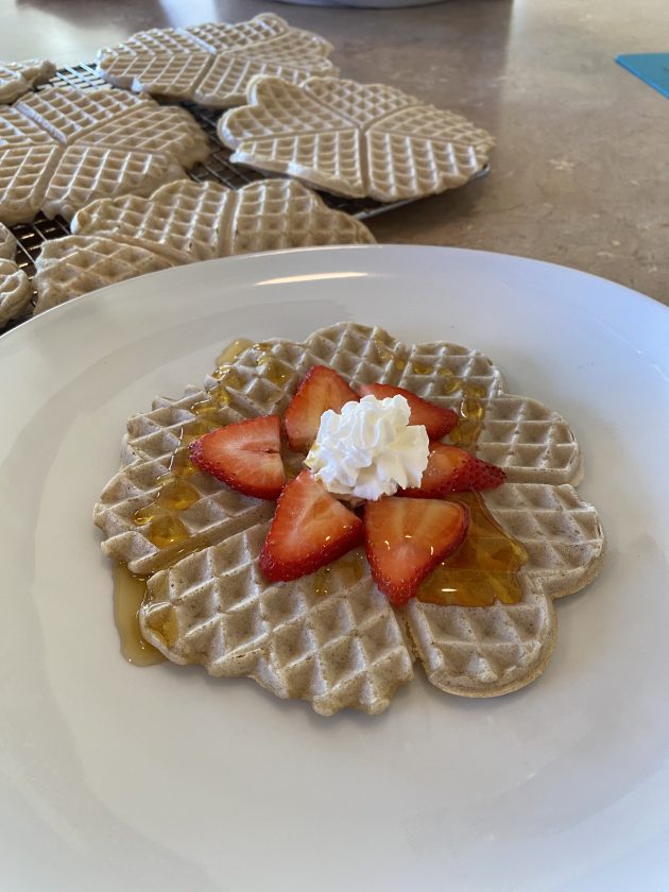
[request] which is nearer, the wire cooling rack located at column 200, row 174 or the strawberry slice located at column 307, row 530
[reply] the strawberry slice
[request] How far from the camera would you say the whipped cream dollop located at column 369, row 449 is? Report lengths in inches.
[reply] 14.9 in
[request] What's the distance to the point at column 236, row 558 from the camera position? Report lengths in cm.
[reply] 38.9 cm
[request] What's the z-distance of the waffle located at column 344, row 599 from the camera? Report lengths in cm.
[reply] 37.3 cm
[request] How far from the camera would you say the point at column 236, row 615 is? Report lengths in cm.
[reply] 37.0 cm
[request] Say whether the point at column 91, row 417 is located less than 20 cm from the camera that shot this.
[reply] no
